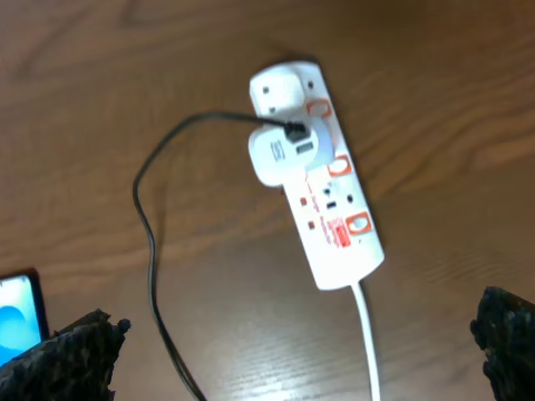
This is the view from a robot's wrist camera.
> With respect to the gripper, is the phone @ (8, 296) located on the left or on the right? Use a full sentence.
To reach the phone @ (8, 296), the hand has to go left.
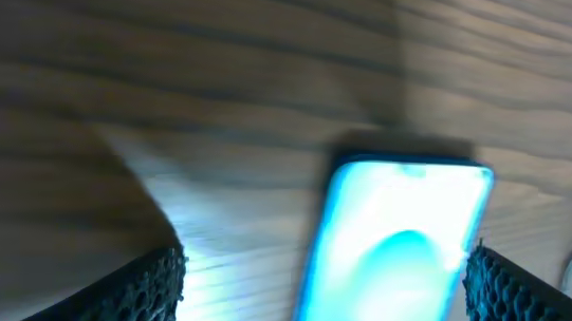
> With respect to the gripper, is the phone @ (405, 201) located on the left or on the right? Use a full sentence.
To reach the phone @ (405, 201), the hand has to go right.
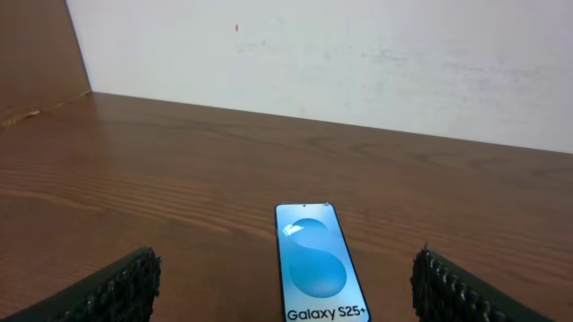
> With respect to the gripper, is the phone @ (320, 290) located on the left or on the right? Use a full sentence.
To reach the phone @ (320, 290), the hand has to go right.
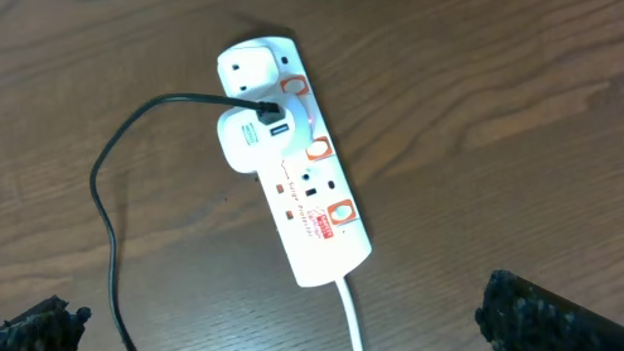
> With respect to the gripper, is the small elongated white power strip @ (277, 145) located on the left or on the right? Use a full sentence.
To reach the small elongated white power strip @ (277, 145), the hand has to go right.
